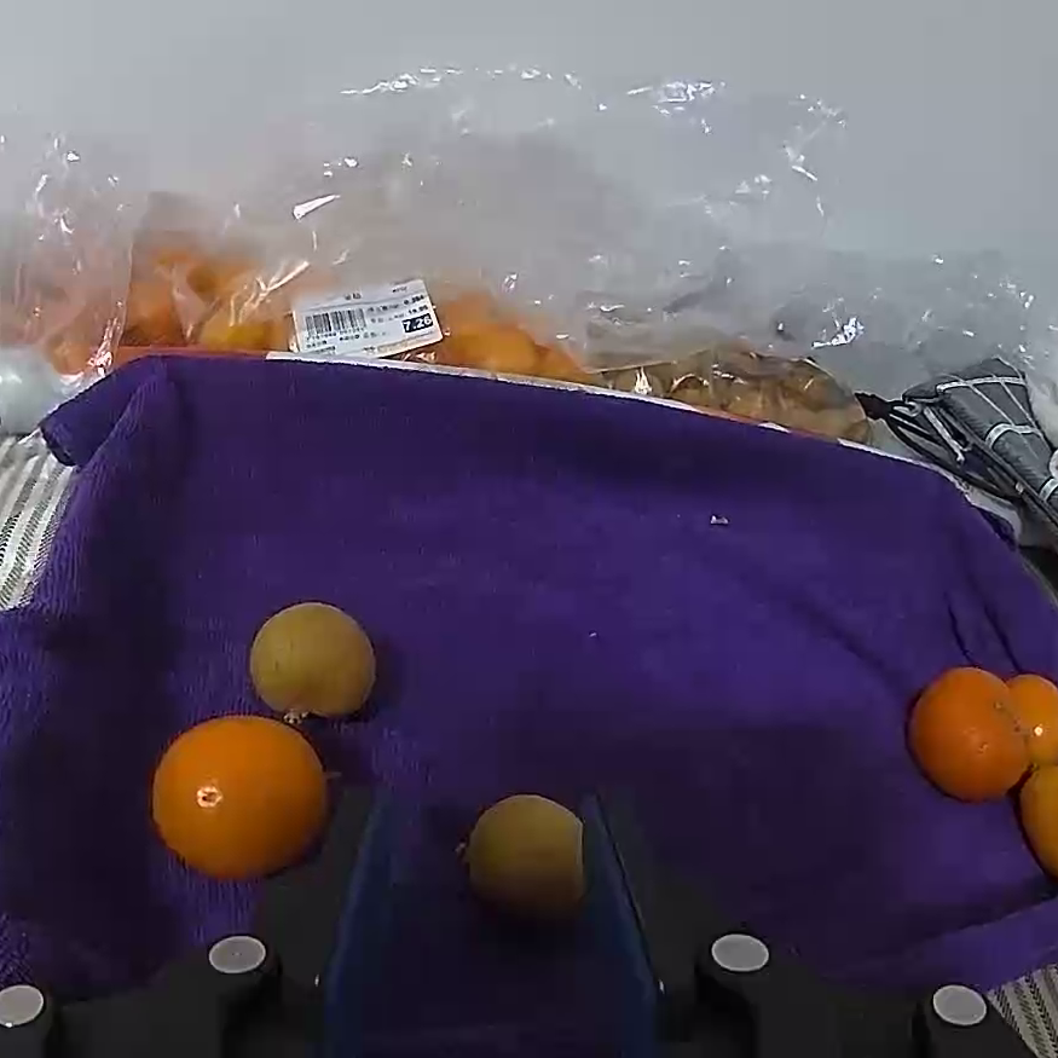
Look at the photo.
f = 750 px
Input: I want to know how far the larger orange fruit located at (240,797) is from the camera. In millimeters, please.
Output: 122 millimeters from the camera.
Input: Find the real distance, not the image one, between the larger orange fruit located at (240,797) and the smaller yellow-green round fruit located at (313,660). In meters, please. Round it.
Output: About 0.04 meters, straight-line.
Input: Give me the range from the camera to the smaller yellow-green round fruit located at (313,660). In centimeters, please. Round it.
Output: Roughly 15 centimeters from the viewpoint.
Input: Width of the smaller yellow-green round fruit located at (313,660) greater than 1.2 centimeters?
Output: yes
